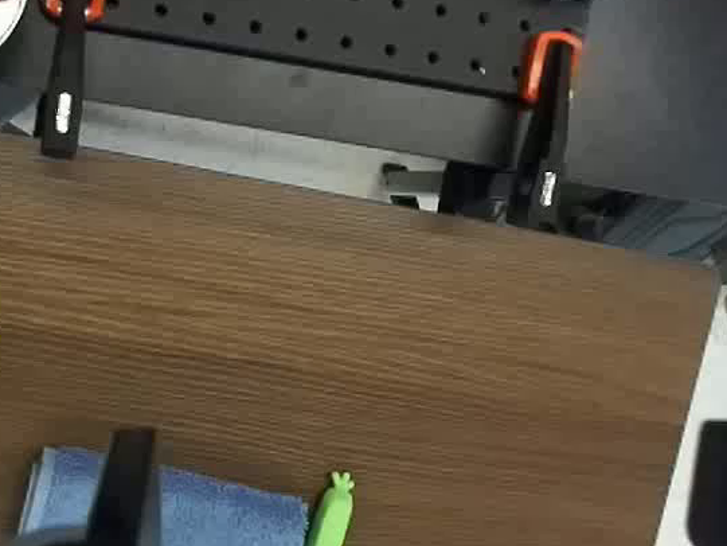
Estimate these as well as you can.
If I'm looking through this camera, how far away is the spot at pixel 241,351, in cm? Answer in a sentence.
The z-distance from the camera to the spot at pixel 241,351 is 59.2 cm.
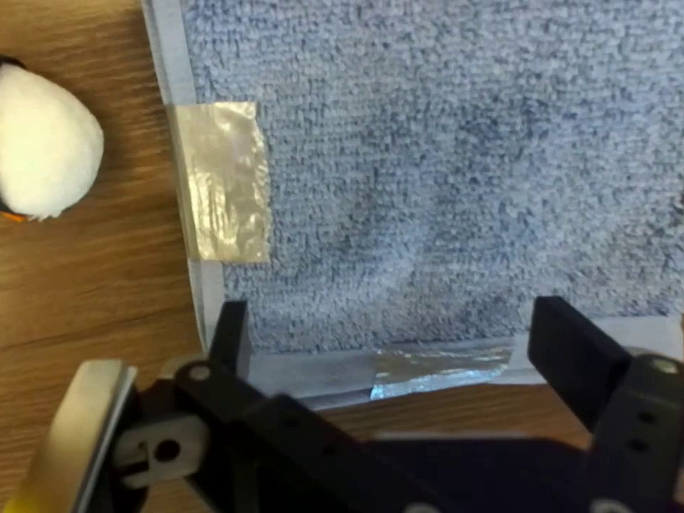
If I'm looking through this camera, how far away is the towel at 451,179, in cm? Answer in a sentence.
The z-distance from the camera to the towel at 451,179 is 17.1 cm.
